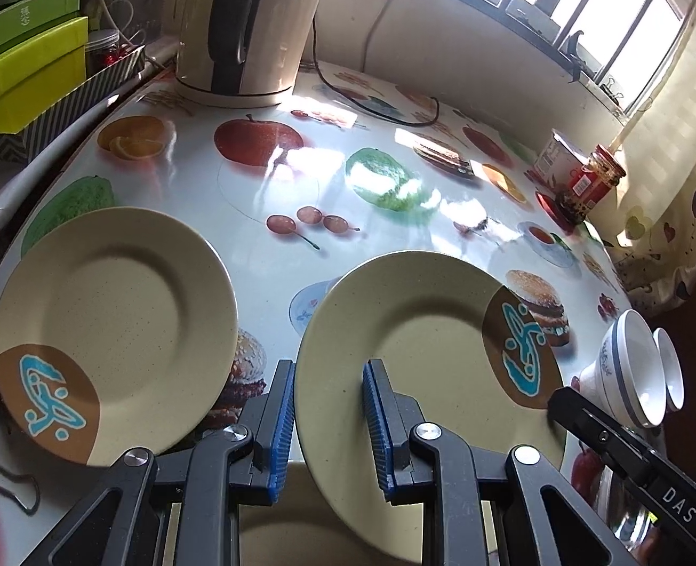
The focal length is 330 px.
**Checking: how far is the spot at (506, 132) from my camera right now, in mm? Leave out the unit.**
572

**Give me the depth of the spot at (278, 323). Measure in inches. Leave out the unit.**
7.2

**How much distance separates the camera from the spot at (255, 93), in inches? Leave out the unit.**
11.2

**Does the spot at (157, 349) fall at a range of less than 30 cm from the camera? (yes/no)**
Yes.

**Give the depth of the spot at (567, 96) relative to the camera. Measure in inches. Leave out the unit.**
19.1

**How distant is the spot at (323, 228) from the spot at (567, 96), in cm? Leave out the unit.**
64.4

